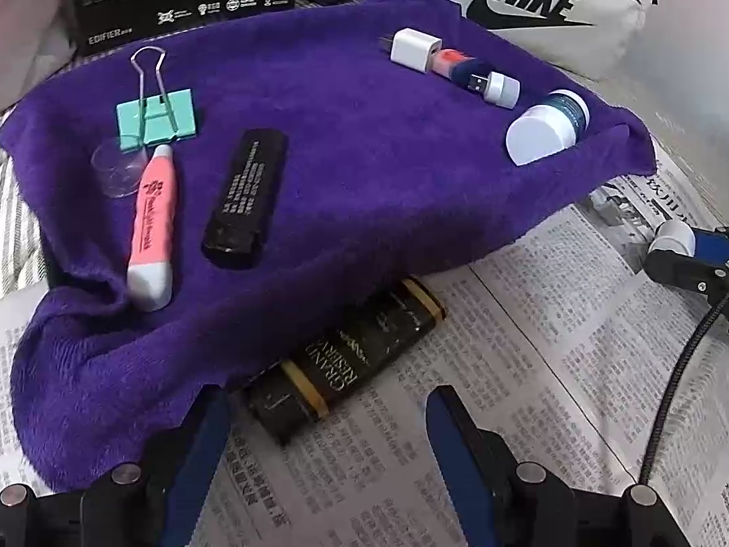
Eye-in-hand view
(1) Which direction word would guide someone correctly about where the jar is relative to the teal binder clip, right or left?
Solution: Right
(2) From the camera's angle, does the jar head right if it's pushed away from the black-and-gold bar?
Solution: Yes
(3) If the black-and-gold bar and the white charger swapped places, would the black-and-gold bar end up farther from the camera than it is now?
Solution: Yes
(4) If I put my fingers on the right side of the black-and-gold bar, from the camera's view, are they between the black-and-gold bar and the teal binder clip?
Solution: No
